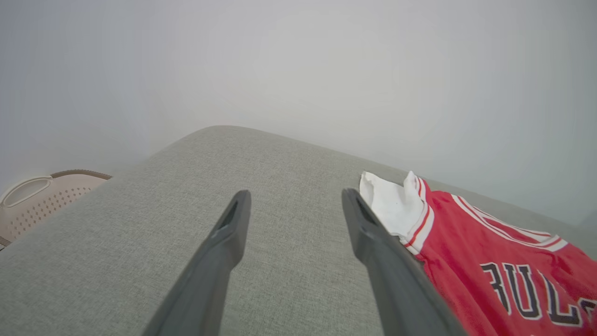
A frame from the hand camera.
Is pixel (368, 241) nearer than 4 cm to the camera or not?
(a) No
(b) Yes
a
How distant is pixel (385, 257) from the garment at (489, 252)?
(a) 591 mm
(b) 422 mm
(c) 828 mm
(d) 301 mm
d
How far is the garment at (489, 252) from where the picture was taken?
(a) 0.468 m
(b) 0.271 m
b
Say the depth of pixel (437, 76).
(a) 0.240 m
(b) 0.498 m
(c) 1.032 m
b
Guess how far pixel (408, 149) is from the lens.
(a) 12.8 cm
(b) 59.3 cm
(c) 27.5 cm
b
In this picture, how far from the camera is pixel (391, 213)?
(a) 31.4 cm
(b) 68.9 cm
a
